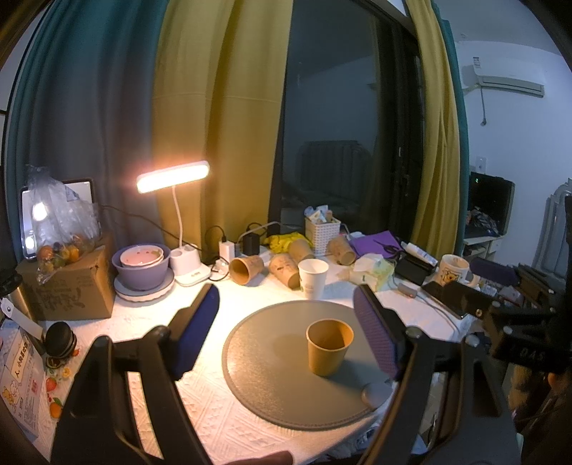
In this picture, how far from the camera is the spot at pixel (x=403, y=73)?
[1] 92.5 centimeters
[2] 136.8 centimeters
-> [1] 92.5 centimeters
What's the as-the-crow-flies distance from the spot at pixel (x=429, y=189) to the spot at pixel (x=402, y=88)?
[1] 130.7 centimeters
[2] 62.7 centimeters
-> [2] 62.7 centimeters
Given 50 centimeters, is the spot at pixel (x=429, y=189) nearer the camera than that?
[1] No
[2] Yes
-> [1] No
